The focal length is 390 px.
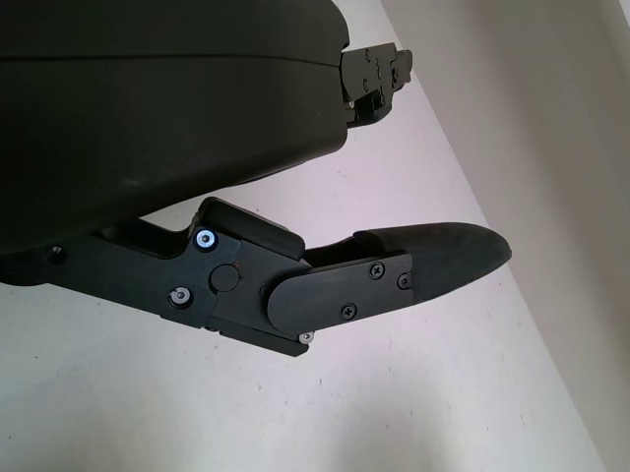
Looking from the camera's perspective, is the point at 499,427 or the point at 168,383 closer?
the point at 168,383

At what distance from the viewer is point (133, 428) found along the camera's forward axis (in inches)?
5.15

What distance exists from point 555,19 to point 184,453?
0.51 metres

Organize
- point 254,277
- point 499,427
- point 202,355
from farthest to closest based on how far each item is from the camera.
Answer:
point 499,427 → point 202,355 → point 254,277

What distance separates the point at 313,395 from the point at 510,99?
42.6 cm

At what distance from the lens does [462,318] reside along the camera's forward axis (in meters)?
0.36

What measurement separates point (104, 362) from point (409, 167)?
0.32 meters

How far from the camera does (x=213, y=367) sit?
15.9 centimetres

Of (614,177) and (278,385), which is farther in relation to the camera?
(614,177)

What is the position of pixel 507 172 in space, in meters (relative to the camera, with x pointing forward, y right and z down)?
(0.488, 0.245, -0.076)

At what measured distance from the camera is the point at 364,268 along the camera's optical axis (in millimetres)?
82

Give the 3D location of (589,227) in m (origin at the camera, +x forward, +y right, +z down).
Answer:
(0.472, 0.339, -0.006)

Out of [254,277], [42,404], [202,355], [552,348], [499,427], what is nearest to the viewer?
[254,277]

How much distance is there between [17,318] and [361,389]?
0.576 ft

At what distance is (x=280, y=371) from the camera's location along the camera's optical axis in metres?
0.18

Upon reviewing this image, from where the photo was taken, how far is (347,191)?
0.29m

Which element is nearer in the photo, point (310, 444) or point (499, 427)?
point (310, 444)

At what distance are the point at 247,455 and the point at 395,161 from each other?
0.909 feet

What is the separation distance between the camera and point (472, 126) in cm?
48.4

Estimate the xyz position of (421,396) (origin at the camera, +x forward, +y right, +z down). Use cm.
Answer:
(27.4, 7.6, 11.7)

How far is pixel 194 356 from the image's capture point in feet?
0.51

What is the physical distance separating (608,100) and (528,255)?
20.3 cm

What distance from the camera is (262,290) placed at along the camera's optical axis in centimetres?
7.8
